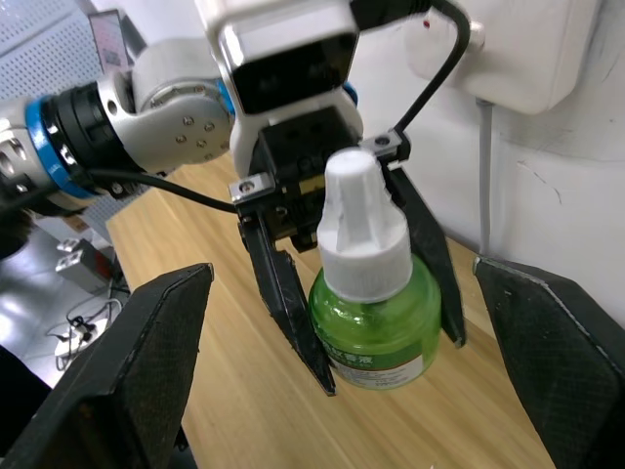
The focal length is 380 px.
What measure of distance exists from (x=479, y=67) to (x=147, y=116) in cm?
17.6

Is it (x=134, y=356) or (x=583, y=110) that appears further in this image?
(x=583, y=110)

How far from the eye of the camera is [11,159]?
0.20 meters

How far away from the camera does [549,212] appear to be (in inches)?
10.64

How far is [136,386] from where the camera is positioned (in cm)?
6.1

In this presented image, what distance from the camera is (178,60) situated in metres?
0.20

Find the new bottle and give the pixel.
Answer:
(376,327)

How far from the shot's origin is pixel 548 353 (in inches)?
2.82

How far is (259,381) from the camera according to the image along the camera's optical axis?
1.045ft

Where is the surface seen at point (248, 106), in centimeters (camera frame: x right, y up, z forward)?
(-2.3, 4.6, 13.6)

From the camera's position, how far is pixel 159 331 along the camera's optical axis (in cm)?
7.0

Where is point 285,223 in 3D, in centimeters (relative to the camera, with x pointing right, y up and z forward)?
(-1.2, 0.5, 16.5)

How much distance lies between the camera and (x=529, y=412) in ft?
0.26

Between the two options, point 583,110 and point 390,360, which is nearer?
point 390,360

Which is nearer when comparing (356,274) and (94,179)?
(356,274)

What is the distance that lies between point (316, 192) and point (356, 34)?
0.204 ft

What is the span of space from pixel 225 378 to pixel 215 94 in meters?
0.24

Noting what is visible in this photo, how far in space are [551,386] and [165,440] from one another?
73mm
